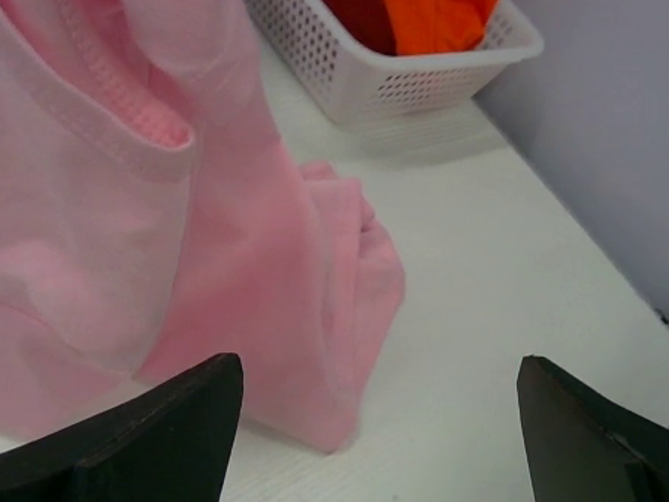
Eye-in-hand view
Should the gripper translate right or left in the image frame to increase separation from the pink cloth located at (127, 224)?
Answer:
Right
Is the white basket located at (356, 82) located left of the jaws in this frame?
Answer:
Yes
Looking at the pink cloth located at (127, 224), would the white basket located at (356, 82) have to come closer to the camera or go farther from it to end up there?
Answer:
Closer
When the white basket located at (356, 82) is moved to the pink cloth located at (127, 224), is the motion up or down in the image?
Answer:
Down
